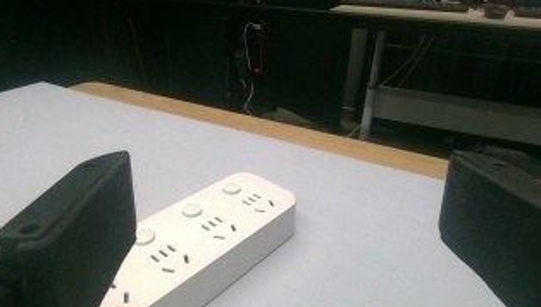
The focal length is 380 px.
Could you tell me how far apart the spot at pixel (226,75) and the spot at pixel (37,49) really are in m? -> 0.824 meters
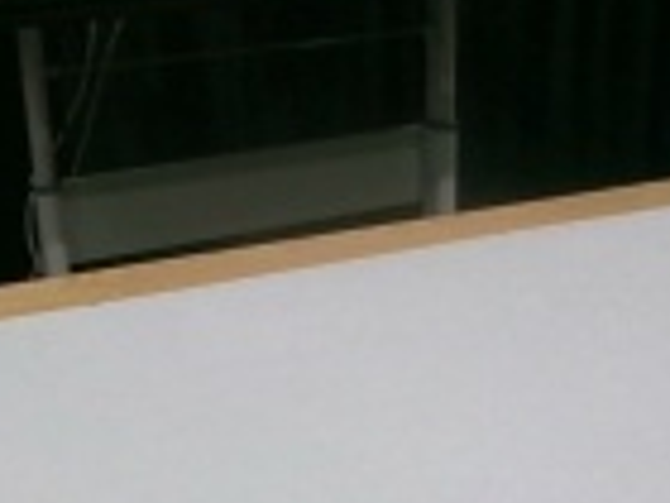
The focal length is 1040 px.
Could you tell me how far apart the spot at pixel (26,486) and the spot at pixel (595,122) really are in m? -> 2.342 meters
